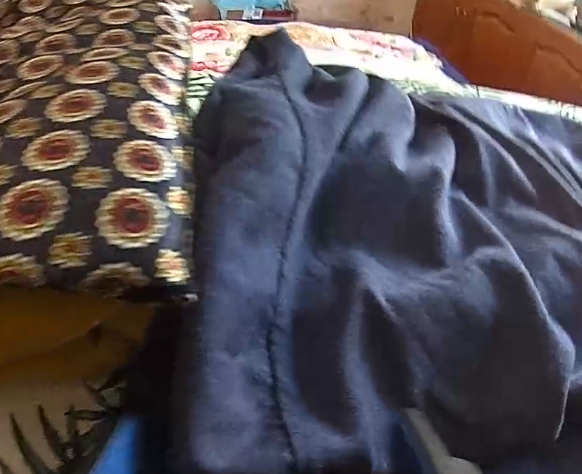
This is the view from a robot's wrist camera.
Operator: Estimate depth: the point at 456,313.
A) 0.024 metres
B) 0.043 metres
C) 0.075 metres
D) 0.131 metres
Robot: D)
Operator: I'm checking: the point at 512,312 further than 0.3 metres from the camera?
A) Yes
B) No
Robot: B)
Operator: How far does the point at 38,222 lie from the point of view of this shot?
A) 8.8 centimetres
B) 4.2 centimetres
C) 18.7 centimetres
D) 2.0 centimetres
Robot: A)
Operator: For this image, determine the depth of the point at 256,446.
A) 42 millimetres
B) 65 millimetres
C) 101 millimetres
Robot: C)
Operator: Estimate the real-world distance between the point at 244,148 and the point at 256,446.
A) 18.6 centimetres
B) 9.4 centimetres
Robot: B)
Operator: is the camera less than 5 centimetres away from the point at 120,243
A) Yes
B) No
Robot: B)
